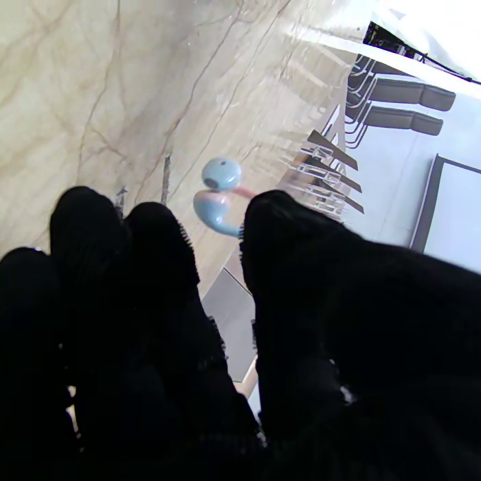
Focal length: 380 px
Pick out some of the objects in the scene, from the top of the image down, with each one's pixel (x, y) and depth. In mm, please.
1. gray chair: [364, 68], 1103 mm
2. gray chair: [423, 94], 1074 mm
3. gray chair: [370, 116], 1060 mm

